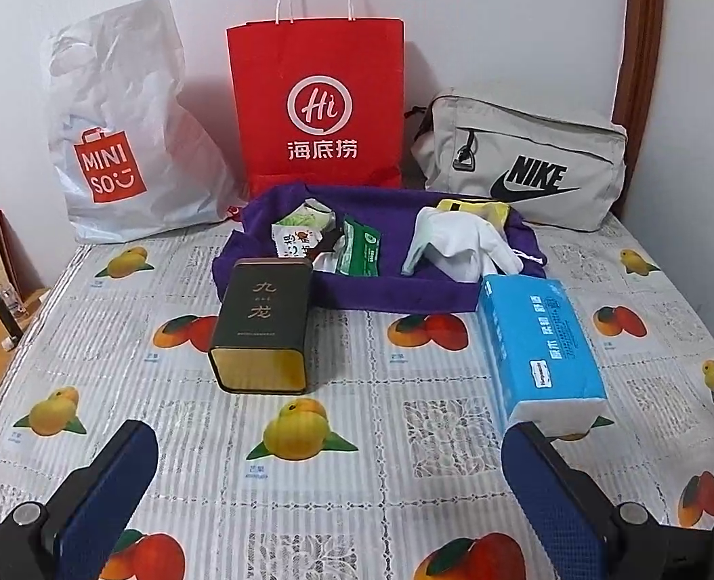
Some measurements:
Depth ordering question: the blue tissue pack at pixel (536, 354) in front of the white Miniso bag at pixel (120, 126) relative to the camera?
yes
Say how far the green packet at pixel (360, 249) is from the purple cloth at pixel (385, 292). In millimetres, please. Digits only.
89
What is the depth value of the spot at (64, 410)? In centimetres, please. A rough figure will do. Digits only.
32
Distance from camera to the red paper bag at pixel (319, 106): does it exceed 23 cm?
yes
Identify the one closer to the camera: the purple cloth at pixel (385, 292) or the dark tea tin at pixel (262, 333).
dark tea tin
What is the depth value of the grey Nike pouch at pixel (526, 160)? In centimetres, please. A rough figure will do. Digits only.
55
